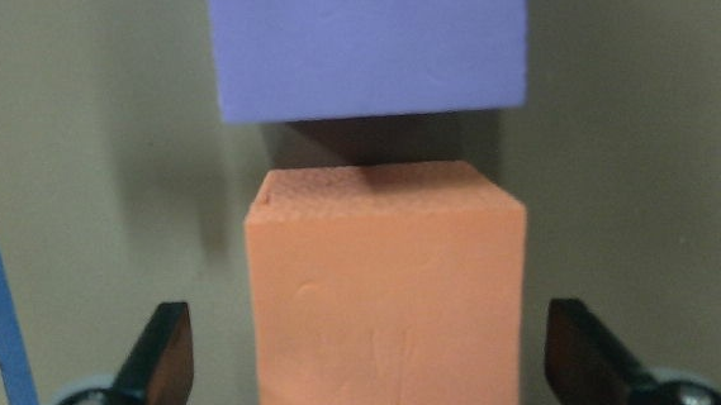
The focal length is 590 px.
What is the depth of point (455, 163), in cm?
17.6
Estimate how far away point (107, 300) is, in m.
0.188
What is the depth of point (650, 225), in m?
0.184
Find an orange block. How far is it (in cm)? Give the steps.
Location: (387, 266)
Opposite edges: (255, 318), (518, 318)
Span in the image = 518 - 255 = 263 px
Real span ≈ 5.5 cm
Depth = focal length · real span / span in the image = 590 · 5.5 / 263 = 12.3 cm
